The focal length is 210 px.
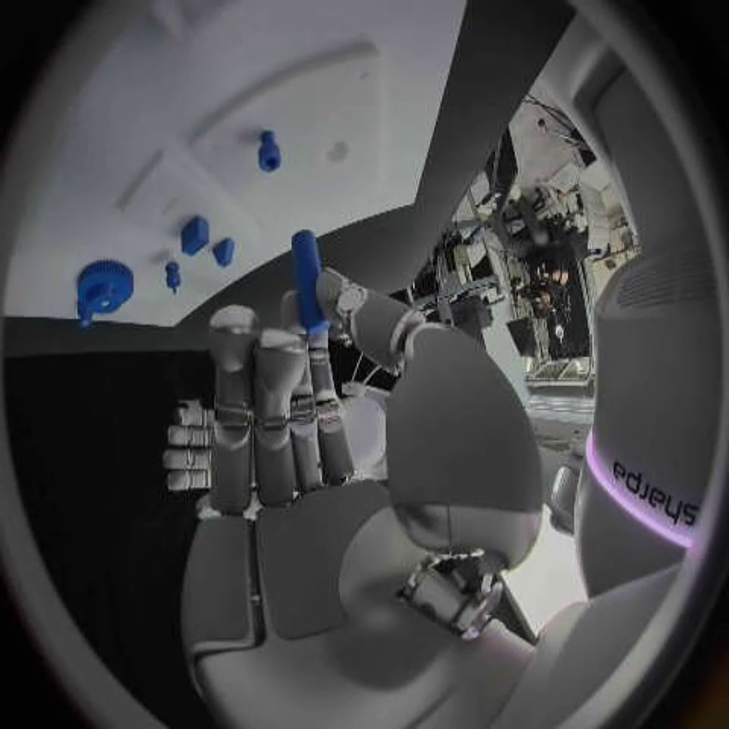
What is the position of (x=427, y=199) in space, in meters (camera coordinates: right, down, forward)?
(0.086, -0.164, 0.216)

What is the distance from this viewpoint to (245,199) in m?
0.126

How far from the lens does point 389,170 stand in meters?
0.155

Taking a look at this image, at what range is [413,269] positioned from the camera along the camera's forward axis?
483 mm

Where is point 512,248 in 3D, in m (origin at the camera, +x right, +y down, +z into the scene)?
(1.630, -0.976, 1.670)

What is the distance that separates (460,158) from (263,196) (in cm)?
19.2

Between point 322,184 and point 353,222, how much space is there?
7.9cm

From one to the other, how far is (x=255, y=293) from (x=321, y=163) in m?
0.229

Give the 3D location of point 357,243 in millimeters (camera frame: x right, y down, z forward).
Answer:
(-2, -140, 279)

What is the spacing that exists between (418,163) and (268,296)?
28.9 centimetres

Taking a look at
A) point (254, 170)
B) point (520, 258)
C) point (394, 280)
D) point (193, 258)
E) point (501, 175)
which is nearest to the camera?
point (254, 170)

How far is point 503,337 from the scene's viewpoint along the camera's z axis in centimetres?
283.4

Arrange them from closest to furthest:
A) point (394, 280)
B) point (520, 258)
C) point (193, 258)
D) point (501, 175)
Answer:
1. point (193, 258)
2. point (394, 280)
3. point (501, 175)
4. point (520, 258)

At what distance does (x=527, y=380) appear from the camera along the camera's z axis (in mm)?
2702

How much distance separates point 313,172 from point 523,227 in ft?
8.524

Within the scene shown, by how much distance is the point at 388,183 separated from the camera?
0.558 feet

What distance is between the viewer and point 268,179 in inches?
4.66

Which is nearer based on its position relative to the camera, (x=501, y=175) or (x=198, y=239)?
(x=198, y=239)

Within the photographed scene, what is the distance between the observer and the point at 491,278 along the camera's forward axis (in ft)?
3.631

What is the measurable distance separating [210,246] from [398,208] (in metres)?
0.211

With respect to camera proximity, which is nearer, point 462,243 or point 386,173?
point 386,173

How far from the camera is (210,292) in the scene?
22.7 cm

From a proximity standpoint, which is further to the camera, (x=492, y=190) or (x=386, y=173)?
(x=492, y=190)
